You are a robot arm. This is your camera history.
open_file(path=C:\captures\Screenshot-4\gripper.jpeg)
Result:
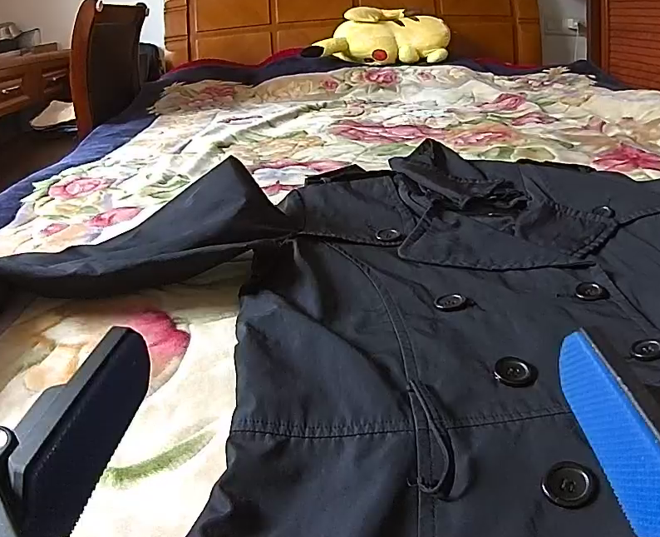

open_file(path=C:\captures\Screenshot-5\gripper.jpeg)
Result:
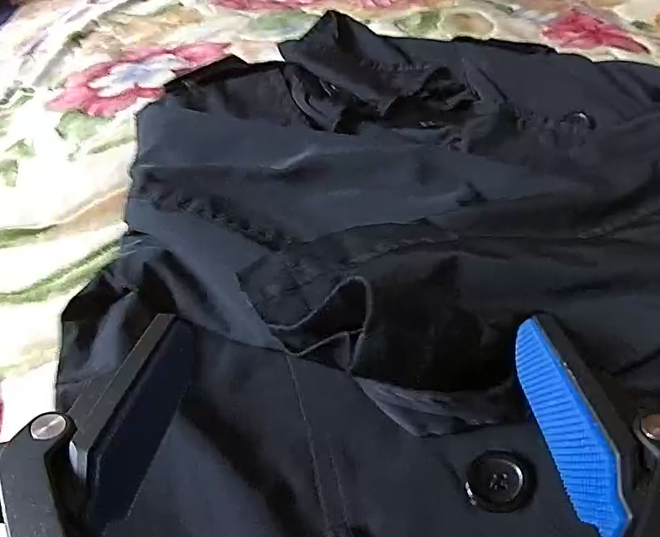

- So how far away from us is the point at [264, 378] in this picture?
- The point at [264, 378] is at a depth of 21.6 cm.
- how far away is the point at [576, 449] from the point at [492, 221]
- In the real scene, the point at [492, 221] and the point at [576, 449] are separated by 17.9 cm, point to point.
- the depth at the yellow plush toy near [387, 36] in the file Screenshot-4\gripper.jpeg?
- The camera sees the yellow plush toy near [387, 36] in the file Screenshot-4\gripper.jpeg at a depth of 156.3 cm.
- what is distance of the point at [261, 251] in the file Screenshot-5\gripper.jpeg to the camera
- From the lens, the point at [261, 251] in the file Screenshot-5\gripper.jpeg is about 24.9 cm away.
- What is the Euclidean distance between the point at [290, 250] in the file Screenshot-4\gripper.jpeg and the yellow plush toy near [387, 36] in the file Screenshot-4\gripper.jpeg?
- The direct distance between the point at [290, 250] in the file Screenshot-4\gripper.jpeg and the yellow plush toy near [387, 36] in the file Screenshot-4\gripper.jpeg works out to 137.7 cm.
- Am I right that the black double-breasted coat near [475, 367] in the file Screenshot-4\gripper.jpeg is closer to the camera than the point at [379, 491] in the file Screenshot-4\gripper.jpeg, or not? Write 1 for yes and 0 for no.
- 0
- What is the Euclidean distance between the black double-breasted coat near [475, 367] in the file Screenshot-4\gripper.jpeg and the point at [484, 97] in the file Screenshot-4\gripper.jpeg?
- A string stretched from the black double-breasted coat near [475, 367] in the file Screenshot-4\gripper.jpeg to the point at [484, 97] in the file Screenshot-4\gripper.jpeg would measure 123.0 cm.
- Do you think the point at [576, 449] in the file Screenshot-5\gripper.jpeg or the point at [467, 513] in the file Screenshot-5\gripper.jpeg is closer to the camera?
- Comparing the point at [576, 449] in the file Screenshot-5\gripper.jpeg with the point at [467, 513] in the file Screenshot-5\gripper.jpeg, the nearer to the camera is the point at [576, 449] in the file Screenshot-5\gripper.jpeg.
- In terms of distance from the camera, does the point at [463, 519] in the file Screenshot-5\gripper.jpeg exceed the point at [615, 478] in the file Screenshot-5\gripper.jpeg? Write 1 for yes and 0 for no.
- 1
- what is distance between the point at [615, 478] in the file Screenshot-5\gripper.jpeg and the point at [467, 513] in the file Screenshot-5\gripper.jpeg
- Straight-line distance, the point at [615, 478] in the file Screenshot-5\gripper.jpeg to the point at [467, 513] in the file Screenshot-5\gripper.jpeg: 10.9 cm.
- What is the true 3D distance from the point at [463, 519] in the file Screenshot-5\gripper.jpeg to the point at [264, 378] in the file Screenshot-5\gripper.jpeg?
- Going straight from the point at [463, 519] in the file Screenshot-5\gripper.jpeg to the point at [264, 378] in the file Screenshot-5\gripper.jpeg covers 10.0 cm.
